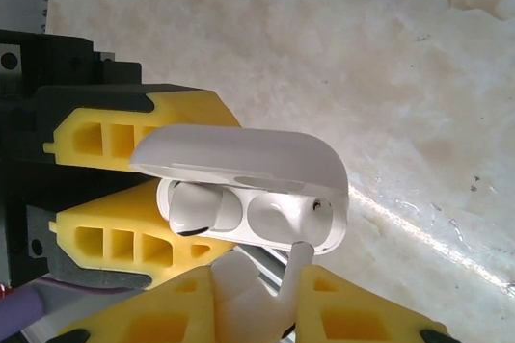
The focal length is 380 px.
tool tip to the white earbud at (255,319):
0.012 meters.
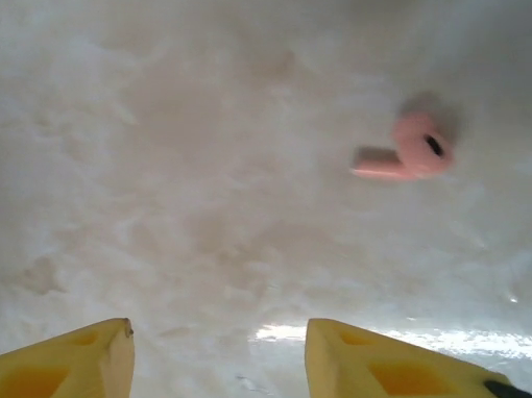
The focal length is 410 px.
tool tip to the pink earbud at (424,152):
0.088 meters.
